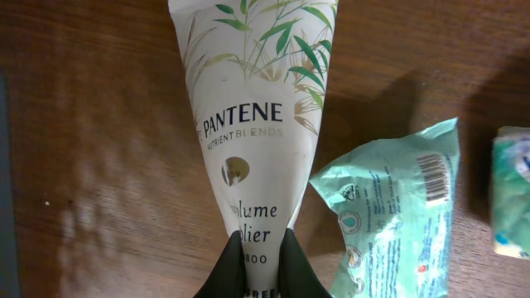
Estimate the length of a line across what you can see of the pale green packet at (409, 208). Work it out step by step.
True size: about 6.0 cm
Edge pixels: (333, 210), (452, 207)
Size in the image = sqrt((452 - 333)^2 + (210 - 207)^2) = 119 px
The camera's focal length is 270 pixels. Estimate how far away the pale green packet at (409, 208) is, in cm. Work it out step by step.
Distance from the camera = focal length * true size / size in the image = 270 * 6.0 / 119 = 13.6 cm
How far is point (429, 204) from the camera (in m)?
0.137
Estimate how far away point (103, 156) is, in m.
0.203
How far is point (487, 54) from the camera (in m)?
0.148
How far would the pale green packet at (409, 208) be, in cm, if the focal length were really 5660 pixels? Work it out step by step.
Distance from the camera = focal length * true size / size in the image = 5660 * 6.0 / 119 = 285.4 cm
